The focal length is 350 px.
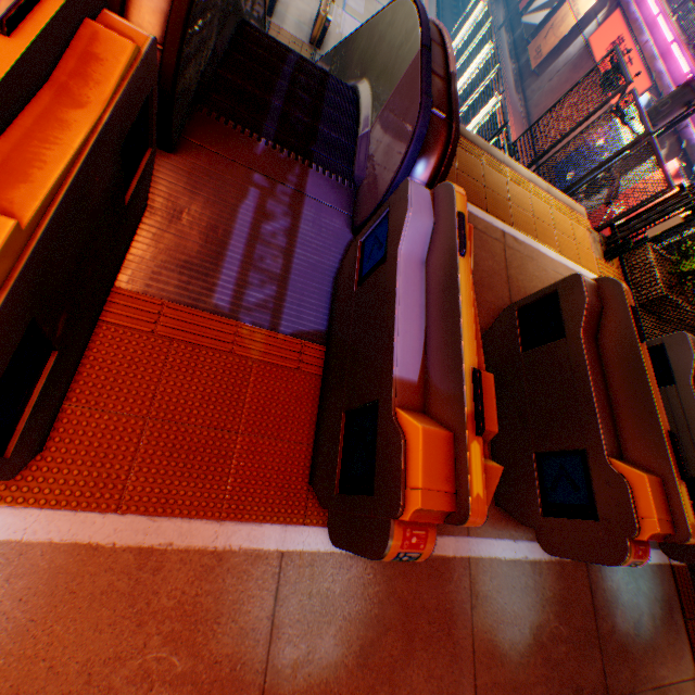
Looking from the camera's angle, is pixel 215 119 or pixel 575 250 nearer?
pixel 215 119

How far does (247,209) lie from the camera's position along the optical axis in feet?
9.14

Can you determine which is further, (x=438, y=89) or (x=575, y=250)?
(x=575, y=250)

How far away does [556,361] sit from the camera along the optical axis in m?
2.84

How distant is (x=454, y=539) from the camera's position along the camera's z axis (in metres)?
2.71

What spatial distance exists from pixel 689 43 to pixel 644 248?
18359mm

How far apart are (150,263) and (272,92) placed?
88.9 inches

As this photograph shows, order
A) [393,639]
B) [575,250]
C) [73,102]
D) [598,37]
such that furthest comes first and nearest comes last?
1. [598,37]
2. [575,250]
3. [393,639]
4. [73,102]

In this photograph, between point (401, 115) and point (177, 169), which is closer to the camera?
point (177, 169)

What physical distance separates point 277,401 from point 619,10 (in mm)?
28018

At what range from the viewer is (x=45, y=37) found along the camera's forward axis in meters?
1.19

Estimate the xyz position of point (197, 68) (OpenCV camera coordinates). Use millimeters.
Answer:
(-1126, -2085, 2602)

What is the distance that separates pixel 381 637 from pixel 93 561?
5.74 feet

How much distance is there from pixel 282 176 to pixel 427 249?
1.66 m

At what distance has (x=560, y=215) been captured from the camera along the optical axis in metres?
5.54

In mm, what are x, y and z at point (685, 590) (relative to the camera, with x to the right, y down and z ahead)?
(3764, 2701, 3867)

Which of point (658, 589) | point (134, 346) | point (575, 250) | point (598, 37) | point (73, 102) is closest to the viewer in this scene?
point (73, 102)

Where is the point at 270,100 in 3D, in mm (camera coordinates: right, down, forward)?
(-733, -2365, 3326)

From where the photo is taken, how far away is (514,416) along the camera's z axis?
3.06m

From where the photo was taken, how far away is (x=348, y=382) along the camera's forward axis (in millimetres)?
2186

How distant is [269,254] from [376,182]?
1146 mm

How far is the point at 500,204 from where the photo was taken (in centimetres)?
474

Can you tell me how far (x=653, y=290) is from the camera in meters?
5.39
